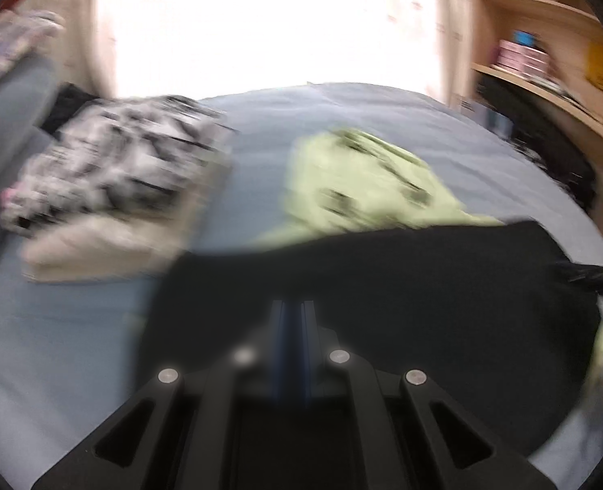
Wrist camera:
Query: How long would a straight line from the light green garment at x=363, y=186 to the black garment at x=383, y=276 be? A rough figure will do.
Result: 183mm
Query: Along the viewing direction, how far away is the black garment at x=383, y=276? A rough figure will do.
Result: 195mm
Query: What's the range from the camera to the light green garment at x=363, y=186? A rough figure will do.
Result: 343mm
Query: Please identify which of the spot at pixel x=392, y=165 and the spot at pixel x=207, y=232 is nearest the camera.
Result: The spot at pixel x=207, y=232
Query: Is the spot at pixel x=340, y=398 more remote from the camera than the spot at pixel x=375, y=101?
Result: Nope
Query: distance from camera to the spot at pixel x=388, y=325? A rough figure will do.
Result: 164mm
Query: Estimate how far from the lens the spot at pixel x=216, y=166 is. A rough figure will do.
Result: 363mm
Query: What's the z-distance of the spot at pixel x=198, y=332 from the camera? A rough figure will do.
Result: 156mm
